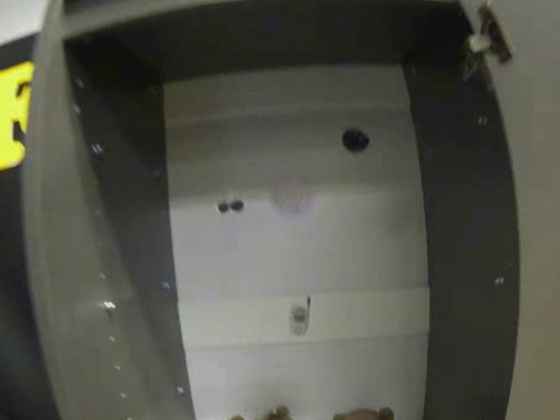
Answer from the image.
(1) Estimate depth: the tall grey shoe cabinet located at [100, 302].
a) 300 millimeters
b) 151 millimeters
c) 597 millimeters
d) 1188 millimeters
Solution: a) 300 millimeters
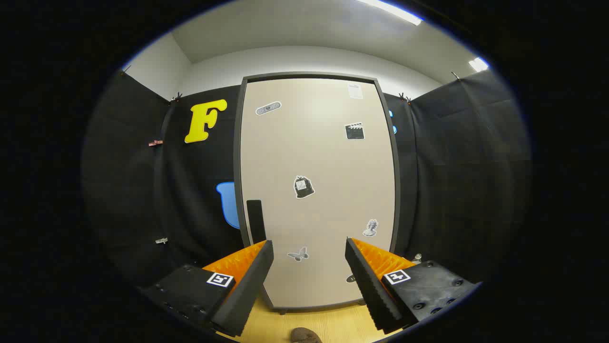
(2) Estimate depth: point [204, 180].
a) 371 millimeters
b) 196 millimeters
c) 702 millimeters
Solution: c) 702 millimeters
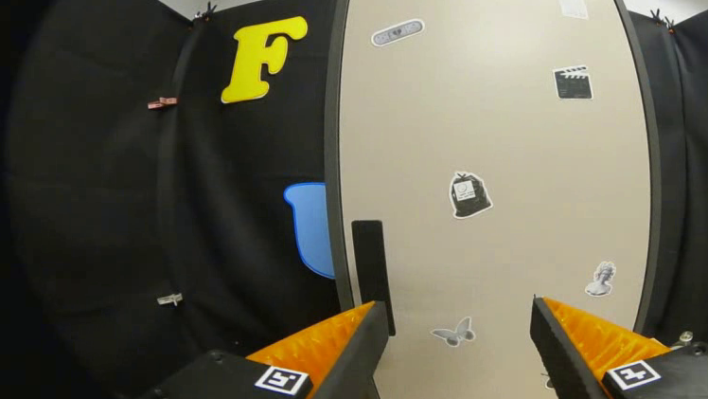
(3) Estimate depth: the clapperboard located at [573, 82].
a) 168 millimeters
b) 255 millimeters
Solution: b) 255 millimeters
